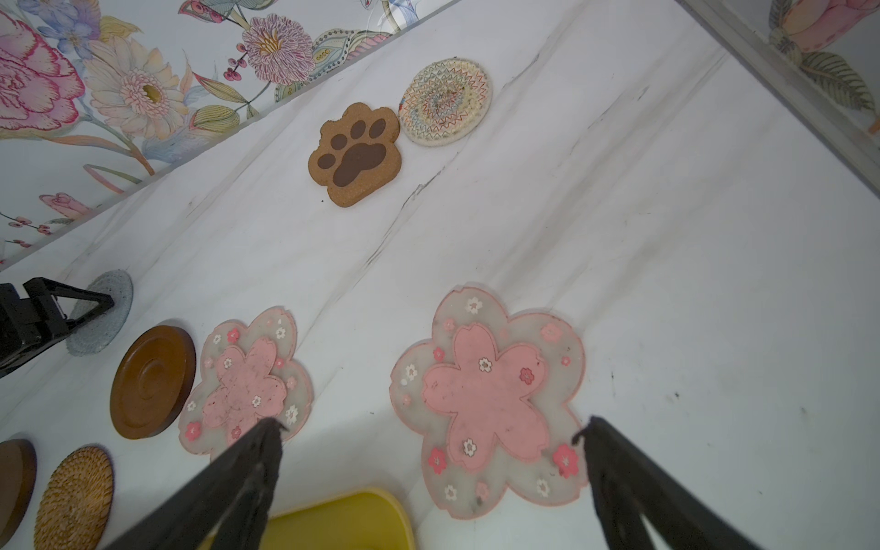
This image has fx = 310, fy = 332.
### What is the lateral distance, with direction, from the gripper tips to the brown disc at (x=157, y=367)? In millimetres, please.
298 mm to the left

### How far ahead along the tool axis is the brown disc at (x=157, y=367) from the TCP? In millimetres, please.
196 mm

### Is the robot's tool lined up with the paw coaster at (x=355, y=159), allowing 40 mm of error?
nope

### What forward distance along the gripper's axis separates the fingertips from the paw coaster at (x=355, y=159)? In millimetres, please.
296 mm

